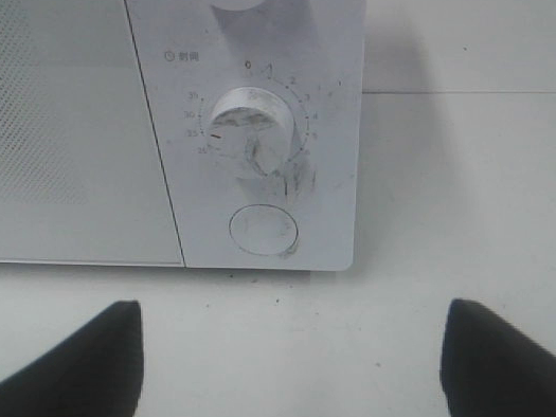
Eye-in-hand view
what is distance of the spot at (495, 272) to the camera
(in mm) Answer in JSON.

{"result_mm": 312}

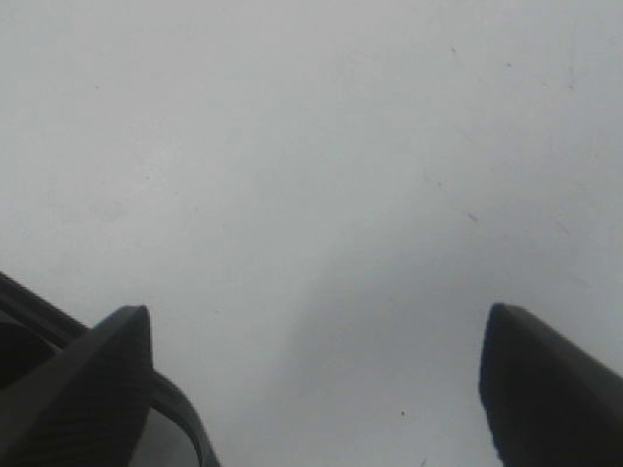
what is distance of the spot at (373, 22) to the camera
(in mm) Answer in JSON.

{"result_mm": 280}

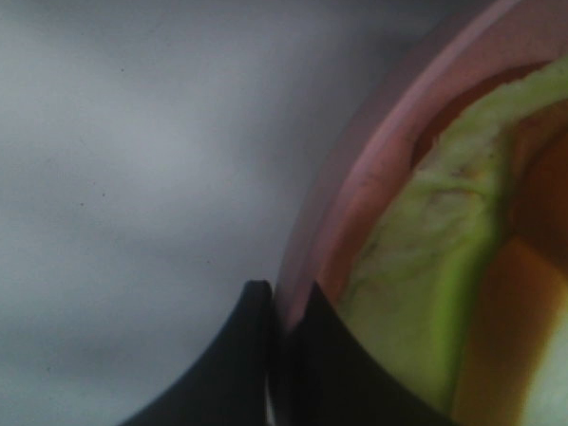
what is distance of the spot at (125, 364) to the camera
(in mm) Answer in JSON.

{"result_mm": 230}

